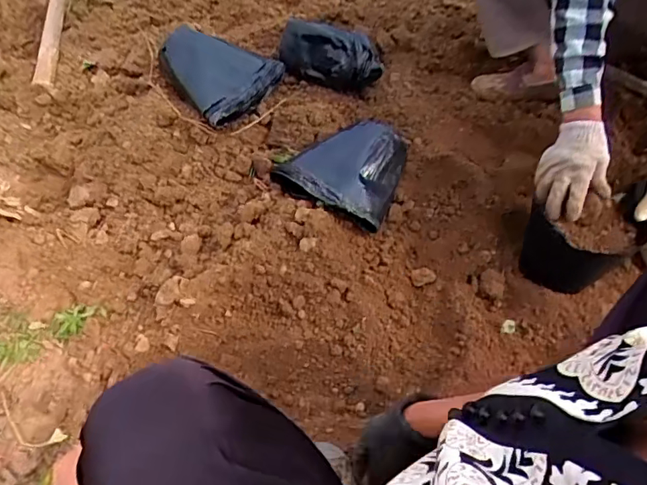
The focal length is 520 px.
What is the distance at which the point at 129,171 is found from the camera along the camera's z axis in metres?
0.944

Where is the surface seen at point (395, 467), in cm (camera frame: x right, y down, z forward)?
(9.1, 28.3, 65.2)

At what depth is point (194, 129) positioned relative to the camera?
0.965 m

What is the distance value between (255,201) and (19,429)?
0.494 m

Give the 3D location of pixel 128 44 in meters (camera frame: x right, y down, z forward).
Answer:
(-0.421, -0.427, 1.121)

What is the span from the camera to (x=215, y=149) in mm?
989

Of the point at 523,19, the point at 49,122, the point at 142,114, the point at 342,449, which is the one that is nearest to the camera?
the point at 342,449

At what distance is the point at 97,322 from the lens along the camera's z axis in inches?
32.24

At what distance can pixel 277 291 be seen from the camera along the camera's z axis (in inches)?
33.69

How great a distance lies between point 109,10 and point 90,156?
495mm

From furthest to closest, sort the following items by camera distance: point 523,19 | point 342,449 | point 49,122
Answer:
point 49,122
point 523,19
point 342,449

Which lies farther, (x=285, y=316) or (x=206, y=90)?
(x=206, y=90)

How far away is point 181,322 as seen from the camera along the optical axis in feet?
2.625

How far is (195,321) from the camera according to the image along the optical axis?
2.644 feet

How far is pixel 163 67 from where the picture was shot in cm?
100.1

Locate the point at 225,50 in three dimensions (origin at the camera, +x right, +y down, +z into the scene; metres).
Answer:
(-0.178, -0.350, 0.947)

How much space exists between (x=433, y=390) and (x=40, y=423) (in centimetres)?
57.5

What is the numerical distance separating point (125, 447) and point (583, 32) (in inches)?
30.87

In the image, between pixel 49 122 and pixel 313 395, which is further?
pixel 49 122

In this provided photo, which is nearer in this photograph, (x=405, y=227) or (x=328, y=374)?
(x=328, y=374)

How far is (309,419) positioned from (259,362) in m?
0.114

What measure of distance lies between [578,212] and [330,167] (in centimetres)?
39.9

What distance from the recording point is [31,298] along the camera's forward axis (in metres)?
0.839
